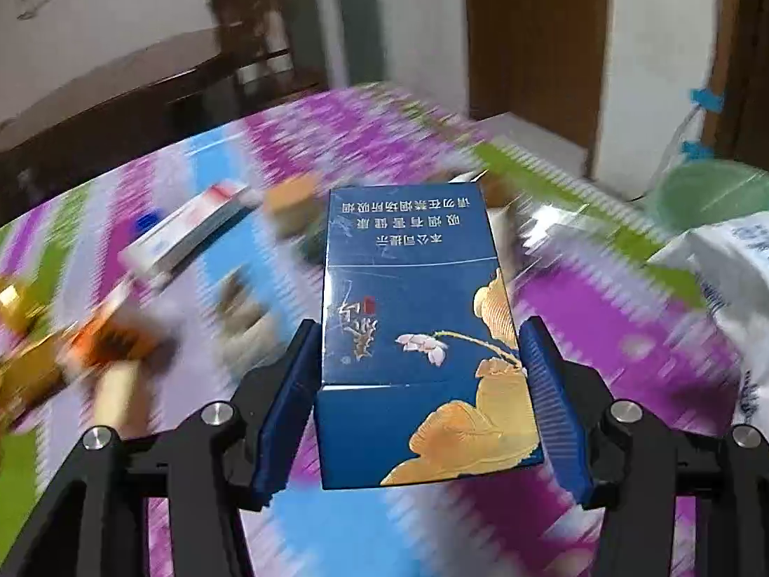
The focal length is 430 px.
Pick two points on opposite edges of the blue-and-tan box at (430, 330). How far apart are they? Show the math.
True size ~ 5.2 cm
Endpoints: (322, 341), (512, 322)
Apparent size = sqrt((512 - 322)**2 + (341 - 322)**2) = 191 px
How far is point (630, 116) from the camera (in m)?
1.454
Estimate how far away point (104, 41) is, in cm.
158.9
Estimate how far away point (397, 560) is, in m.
0.153
